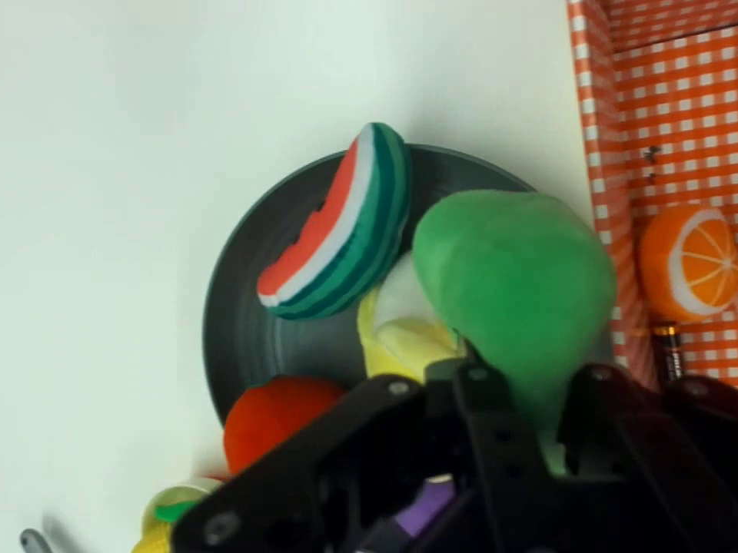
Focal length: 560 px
Q: Please compare the dark grey plate at <233, 339> and the box wall at <596, 153> and say which is nearer to the camera.
A: box wall
Q: How far into the scene is pixel <540, 495>, counting from the camera in centimeters? Digits only.
A: 8
Q: Camera-to-pixel <114, 167> range in centimeters? Digits only.
A: 40
